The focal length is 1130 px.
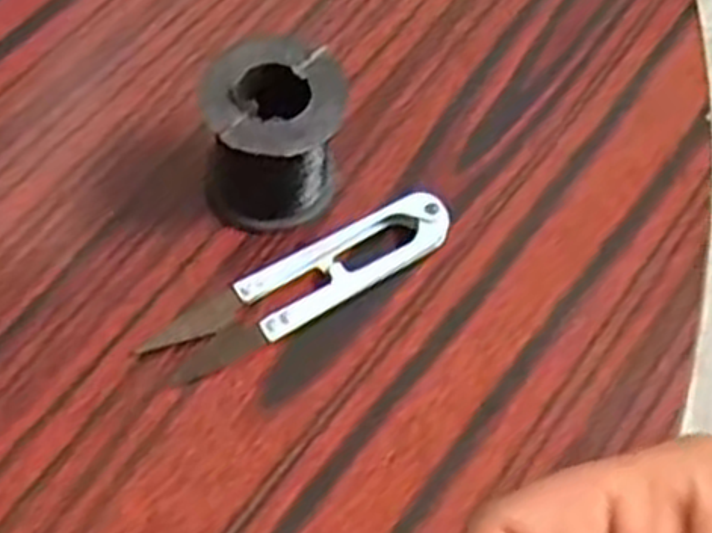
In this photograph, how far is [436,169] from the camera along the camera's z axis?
0.378 meters

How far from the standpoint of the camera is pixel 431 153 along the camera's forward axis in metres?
0.381

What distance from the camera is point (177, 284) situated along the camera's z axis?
0.348 m

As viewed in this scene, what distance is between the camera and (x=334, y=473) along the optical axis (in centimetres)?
32.0

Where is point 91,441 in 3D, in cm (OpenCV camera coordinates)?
(-7.5, 4.9, 32.1)

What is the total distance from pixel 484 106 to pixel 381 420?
12.3cm

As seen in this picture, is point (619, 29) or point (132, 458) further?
point (619, 29)

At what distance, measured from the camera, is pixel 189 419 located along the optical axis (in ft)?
1.072

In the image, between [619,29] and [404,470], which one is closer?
[404,470]

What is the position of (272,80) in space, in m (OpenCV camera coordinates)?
(-0.025, -0.055, 0.334)

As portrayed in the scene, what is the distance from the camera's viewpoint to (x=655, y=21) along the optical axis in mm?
414

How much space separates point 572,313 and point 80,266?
0.154 m

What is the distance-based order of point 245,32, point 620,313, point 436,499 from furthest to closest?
1. point 245,32
2. point 620,313
3. point 436,499

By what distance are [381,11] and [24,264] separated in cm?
15.9

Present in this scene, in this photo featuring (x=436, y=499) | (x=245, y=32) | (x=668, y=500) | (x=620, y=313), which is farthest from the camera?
(x=245, y=32)

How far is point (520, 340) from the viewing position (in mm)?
345

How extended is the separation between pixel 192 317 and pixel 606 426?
0.127m

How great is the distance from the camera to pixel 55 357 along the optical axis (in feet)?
1.095

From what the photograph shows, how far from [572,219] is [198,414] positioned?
0.447 feet

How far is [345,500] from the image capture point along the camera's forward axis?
0.316 m

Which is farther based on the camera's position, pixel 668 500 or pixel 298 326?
pixel 298 326

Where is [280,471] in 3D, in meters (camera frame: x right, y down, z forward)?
(-0.021, 0.058, 0.319)

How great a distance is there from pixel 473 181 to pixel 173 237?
0.328 ft
